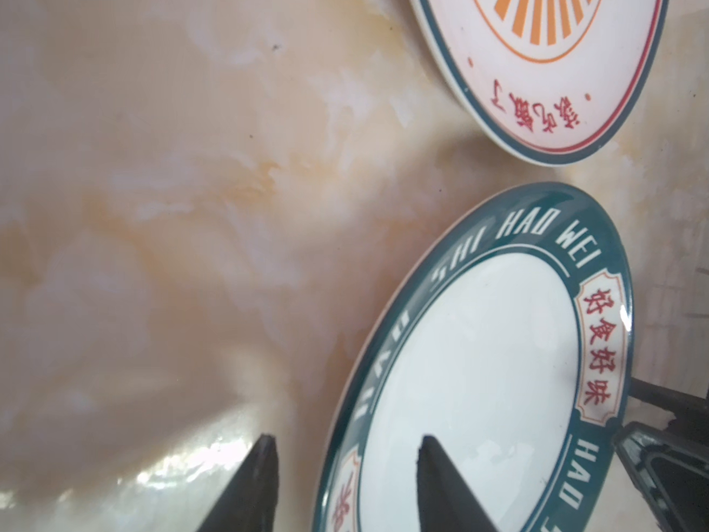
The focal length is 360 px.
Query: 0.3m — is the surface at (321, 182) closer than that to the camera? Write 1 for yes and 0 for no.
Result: 1
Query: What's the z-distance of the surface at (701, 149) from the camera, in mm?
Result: 287mm.
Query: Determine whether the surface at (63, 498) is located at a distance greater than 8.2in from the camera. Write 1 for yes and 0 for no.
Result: 0
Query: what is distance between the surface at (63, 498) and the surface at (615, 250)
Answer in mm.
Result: Around 224mm, point to point.
